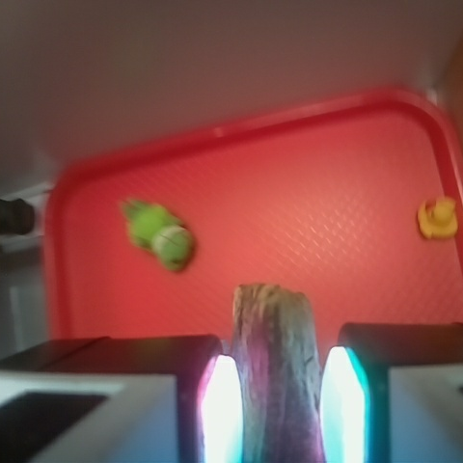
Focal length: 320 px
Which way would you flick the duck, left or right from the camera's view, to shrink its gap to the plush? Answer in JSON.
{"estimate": "left"}

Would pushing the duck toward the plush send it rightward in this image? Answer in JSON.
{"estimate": "no"}

